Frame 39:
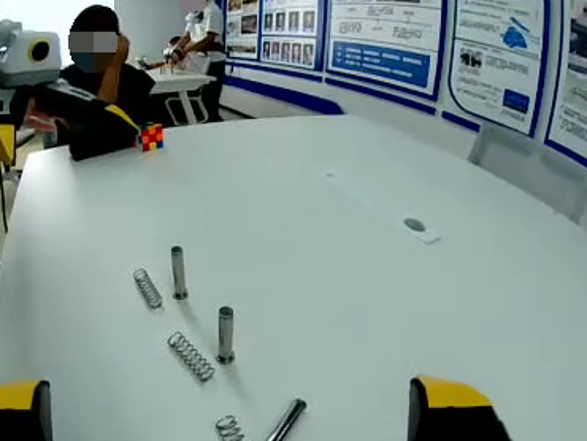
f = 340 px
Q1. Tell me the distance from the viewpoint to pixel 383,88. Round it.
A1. 247 cm

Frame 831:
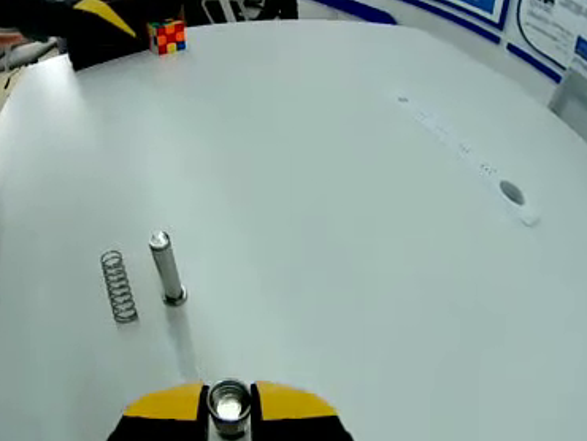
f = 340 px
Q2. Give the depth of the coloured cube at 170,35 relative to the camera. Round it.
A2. 50 cm

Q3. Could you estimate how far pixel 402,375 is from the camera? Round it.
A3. 19 cm

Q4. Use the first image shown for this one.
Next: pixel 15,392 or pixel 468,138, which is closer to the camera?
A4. pixel 15,392

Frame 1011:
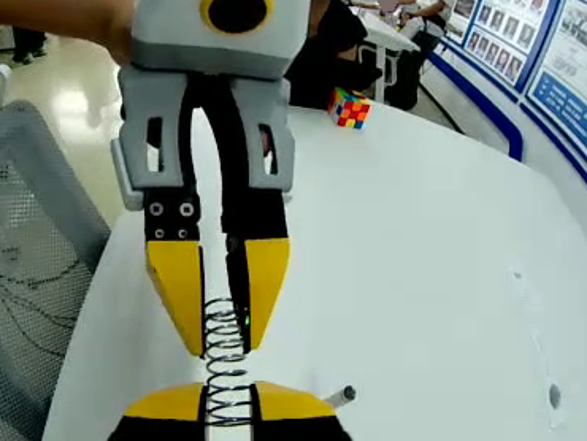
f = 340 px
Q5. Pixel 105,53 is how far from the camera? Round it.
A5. 241 cm

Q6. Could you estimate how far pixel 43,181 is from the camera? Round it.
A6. 23 cm

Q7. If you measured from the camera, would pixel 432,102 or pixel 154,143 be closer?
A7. pixel 154,143

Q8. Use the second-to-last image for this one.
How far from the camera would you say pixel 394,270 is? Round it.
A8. 24 cm

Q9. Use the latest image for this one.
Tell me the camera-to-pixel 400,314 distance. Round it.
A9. 34 cm

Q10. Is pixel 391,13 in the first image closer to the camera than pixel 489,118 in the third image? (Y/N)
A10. Y

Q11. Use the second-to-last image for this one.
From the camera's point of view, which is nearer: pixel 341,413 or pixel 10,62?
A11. pixel 341,413

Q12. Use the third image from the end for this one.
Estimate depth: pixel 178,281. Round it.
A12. 31 cm

